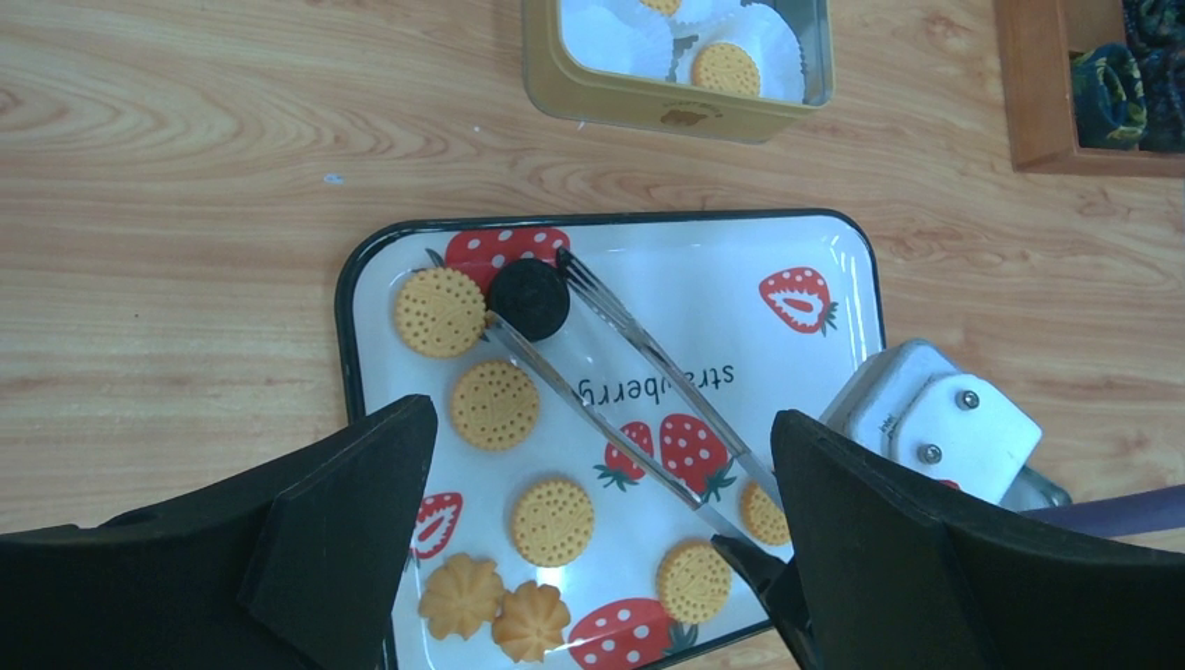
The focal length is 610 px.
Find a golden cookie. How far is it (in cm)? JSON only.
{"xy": [554, 517], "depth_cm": 33.2}
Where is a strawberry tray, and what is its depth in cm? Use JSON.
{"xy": [746, 285], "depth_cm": 40.1}
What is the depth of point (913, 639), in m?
0.08
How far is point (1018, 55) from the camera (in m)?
0.51
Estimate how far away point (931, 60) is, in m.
0.49
